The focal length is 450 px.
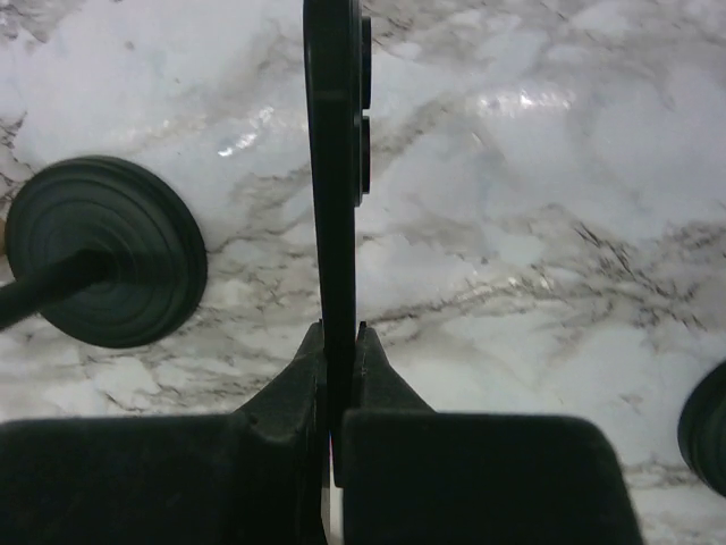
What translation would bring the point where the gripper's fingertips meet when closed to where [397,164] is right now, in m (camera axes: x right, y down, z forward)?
(0.022, -0.077, 0.080)

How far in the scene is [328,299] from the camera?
3.93 inches

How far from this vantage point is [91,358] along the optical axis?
28.5 centimetres

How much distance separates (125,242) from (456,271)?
0.180 m

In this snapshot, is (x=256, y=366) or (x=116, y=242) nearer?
(x=116, y=242)

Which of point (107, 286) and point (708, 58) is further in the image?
point (107, 286)

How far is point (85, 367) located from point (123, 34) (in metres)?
0.202

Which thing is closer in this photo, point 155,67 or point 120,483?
point 120,483

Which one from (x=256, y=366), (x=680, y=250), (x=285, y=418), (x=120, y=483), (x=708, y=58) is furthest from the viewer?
(x=256, y=366)

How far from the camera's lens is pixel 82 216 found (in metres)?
0.234

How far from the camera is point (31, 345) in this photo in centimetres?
28.6

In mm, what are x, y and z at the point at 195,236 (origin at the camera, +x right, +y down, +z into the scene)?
(-94, -21, 246)

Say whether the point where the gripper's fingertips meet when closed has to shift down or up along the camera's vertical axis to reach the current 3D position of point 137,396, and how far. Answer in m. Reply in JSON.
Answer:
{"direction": "down", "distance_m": 0.061}

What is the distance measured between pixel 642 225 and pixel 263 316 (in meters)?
0.213

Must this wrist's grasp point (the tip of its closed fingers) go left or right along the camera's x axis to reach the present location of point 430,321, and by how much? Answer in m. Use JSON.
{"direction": "right", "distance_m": 0.043}

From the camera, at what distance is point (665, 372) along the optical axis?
0.834 ft

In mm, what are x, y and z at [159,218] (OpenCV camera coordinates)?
(-109, -30, 234)

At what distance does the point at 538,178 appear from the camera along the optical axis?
0.226m

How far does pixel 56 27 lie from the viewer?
0.221 m

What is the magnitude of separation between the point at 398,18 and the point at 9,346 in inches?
12.21

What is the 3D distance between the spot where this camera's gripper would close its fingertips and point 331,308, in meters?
0.049

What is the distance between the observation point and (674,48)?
0.661 feet

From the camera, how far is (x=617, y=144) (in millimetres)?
217

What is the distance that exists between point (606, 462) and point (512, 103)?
214 millimetres

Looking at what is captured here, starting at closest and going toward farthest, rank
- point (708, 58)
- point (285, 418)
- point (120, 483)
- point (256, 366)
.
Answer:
point (120, 483)
point (285, 418)
point (708, 58)
point (256, 366)

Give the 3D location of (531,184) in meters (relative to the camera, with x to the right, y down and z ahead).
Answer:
(0.084, -0.046, 0.227)

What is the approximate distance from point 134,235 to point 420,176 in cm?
15.5
